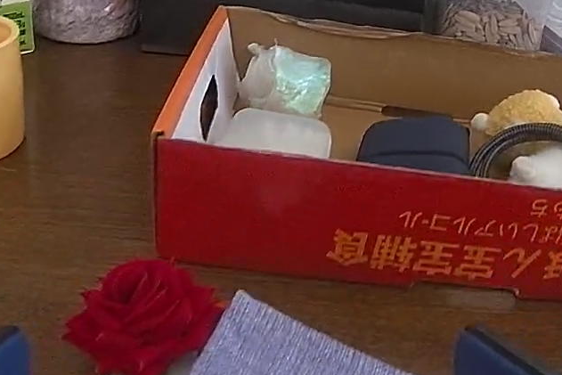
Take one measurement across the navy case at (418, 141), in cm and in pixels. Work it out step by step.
Physical span ≈ 6.9 cm
Opposite edges: (362, 135), (468, 147)
Span in the image = √((468 − 362)² + (147 − 135)²) = 107 px
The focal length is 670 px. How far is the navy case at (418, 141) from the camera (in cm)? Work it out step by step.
Depth = focal length × physical span ÷ span in the image = 670 × 6.9 ÷ 107 = 43.2 cm
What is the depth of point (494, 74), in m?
0.50
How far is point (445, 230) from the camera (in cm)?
30.8
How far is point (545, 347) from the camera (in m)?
0.30
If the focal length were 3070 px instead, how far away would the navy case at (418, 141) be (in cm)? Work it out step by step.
Depth = focal length × physical span ÷ span in the image = 3070 × 6.9 ÷ 107 = 198.0 cm
